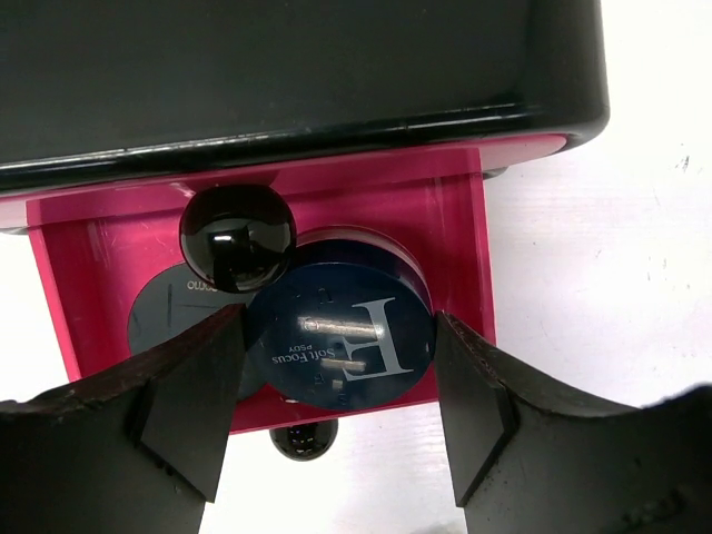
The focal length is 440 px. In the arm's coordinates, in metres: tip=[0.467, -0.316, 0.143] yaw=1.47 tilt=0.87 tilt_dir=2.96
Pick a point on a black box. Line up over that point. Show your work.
Black box: pixel (278, 68)
Where the gripper would land: (338, 319)
Error right in the picture ≈ -0.016 m
Error up in the picture ≈ 0.057 m
Picture right, in the arm's axes = (cos(yaw), sin(yaw)) = (cos(1.47), sin(1.47)) = (0.101, 0.995)
Picture up, in the arm's axes = (-sin(yaw), cos(yaw)) = (-0.995, 0.101)
Move = error right × picture right + error up × picture up = -0.016 × (0.101, 0.995) + 0.057 × (-0.995, 0.101) = (-0.058, -0.010) m
Target = tip + move = (0.467, -0.316) + (-0.058, -0.010) = (0.409, -0.326) m
Distance to move = √((-0.058)² + (-0.010)²) = 0.059 m
Lined up to begin with (within 0.02 m)? 0.059 ≥ 0.02, so no
